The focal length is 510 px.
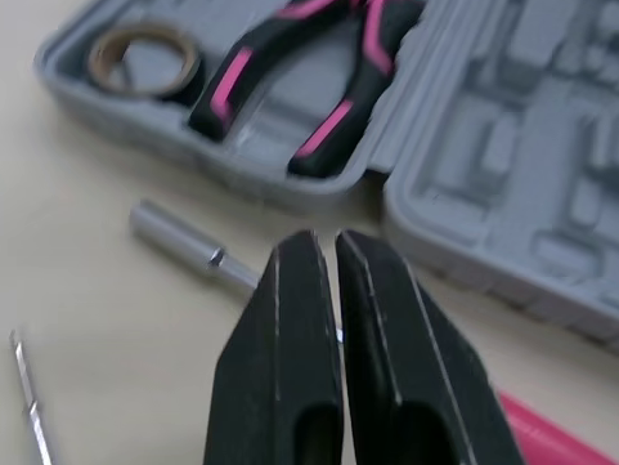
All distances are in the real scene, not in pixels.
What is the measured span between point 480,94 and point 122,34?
0.472 ft

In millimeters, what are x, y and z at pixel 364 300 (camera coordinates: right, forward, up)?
(8, 70, -10)

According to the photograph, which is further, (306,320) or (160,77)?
(160,77)

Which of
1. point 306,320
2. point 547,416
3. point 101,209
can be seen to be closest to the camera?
point 306,320

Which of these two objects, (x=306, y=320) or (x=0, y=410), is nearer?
(x=306, y=320)

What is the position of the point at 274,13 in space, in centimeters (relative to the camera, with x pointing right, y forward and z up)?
(-1.4, 20.7, 8.8)

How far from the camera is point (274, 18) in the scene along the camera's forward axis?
20.4 cm

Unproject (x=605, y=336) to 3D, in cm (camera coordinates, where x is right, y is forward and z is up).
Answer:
(8.7, 14.5, -3.1)

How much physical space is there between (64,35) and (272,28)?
0.081 meters

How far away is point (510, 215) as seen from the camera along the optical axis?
0.553ft

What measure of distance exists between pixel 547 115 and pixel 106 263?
0.173 m

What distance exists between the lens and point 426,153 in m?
0.178

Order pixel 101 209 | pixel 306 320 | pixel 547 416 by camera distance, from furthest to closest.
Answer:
1. pixel 101 209
2. pixel 547 416
3. pixel 306 320

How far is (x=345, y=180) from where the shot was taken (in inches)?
6.62

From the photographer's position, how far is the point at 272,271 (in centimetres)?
7.6

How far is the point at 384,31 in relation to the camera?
0.205 meters

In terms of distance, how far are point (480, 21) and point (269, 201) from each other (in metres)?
0.131

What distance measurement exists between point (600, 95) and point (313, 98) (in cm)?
11.7

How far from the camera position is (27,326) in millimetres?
152

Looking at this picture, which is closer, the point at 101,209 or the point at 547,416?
the point at 547,416

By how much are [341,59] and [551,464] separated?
0.163 m

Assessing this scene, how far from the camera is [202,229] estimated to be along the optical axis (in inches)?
6.82

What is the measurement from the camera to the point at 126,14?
0.695 feet
